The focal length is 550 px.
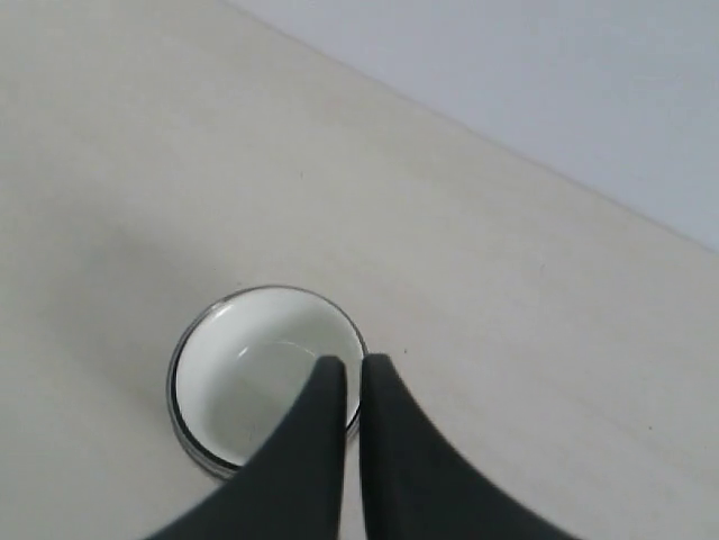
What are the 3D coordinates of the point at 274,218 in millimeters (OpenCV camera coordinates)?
(-90, -30, 595)

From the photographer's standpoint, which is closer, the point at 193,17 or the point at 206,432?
the point at 206,432

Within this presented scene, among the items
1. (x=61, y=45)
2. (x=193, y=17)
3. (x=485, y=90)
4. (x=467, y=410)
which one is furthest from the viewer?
(x=193, y=17)

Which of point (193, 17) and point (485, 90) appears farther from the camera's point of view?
point (193, 17)

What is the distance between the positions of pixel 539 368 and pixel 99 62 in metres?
0.68

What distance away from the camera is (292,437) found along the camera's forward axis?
83 mm

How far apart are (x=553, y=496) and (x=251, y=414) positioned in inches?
9.54

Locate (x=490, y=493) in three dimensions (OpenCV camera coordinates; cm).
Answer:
(1.6, 3.1, 7.0)

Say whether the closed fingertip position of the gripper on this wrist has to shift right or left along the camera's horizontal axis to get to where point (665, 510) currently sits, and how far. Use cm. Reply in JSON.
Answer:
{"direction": "right", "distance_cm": 23.9}

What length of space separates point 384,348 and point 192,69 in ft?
1.62

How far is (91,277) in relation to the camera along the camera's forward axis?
1.739 feet

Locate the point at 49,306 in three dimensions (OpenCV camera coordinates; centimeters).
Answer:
(-27.9, 5.4, 50.6)

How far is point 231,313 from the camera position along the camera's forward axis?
1.356 ft

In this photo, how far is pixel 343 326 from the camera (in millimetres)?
418

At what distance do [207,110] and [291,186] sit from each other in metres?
0.17

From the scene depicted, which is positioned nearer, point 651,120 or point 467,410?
point 467,410

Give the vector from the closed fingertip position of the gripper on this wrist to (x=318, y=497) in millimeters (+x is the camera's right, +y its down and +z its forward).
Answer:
(-4, -2, -53)

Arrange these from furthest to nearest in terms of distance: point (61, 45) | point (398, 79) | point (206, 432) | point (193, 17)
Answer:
point (193, 17) → point (61, 45) → point (398, 79) → point (206, 432)

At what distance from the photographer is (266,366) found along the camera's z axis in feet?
1.47

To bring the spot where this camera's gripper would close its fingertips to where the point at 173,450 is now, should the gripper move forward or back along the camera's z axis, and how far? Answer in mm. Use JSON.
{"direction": "forward", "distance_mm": 313}

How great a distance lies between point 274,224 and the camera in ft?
1.94

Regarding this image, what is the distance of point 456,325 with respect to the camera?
0.53 m

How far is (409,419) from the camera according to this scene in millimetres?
89

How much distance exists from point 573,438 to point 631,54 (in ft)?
1.15

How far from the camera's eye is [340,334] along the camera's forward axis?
0.42m

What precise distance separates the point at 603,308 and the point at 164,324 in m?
0.42

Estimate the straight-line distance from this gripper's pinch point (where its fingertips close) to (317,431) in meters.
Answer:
0.04
